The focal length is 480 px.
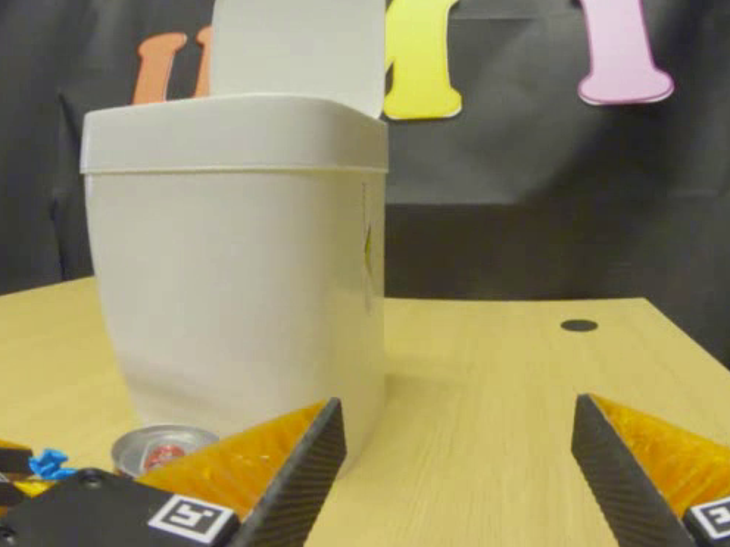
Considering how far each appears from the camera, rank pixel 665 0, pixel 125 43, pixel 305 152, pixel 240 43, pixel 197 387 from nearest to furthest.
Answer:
pixel 305 152, pixel 197 387, pixel 240 43, pixel 665 0, pixel 125 43

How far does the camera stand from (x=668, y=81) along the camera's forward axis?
23.04 inches

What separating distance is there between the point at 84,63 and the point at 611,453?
1468mm

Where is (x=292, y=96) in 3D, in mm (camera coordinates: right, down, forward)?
(-46, -114, 254)

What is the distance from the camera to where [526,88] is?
0.70 metres

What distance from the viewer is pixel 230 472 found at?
11.1cm

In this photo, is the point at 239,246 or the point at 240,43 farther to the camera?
the point at 240,43

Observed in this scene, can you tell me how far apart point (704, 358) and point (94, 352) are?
778mm

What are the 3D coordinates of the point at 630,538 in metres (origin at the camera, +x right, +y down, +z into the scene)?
(0.056, 0.076, 0.082)

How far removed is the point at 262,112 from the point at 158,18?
108.5 cm

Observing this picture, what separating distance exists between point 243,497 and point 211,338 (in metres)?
0.21

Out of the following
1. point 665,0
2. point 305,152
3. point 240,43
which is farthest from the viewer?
point 665,0

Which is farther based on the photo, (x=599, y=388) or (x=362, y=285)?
(x=599, y=388)

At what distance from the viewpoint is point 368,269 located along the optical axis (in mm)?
393

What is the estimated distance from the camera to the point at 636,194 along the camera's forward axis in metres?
0.67

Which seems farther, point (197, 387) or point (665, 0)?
point (665, 0)

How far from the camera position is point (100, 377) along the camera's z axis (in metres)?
0.49

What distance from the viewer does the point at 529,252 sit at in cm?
76.1

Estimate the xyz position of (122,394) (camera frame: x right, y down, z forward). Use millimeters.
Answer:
(-274, 161, 459)

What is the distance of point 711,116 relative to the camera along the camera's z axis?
57.7 centimetres

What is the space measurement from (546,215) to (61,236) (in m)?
1.25

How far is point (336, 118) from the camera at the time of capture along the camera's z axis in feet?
0.90

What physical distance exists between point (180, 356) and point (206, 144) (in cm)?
16.1
